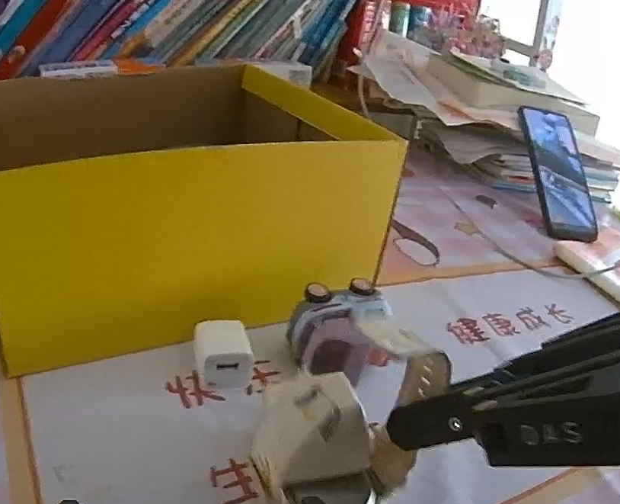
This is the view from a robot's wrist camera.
Q1. Find the open yellow cardboard box. Give the pixel, then the depth in mm.
A1. column 184, row 245, 286 mm

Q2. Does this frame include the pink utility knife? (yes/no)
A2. No.

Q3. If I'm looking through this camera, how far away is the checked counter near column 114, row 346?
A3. This photo doesn't show any checked counter.

Q4. Give a pixel on a watch, and its distance along the optical axis in mm.
A4. column 313, row 441, 199 mm

Q5. Check whether the camera can see a phone. (yes/no)
A5. Yes.

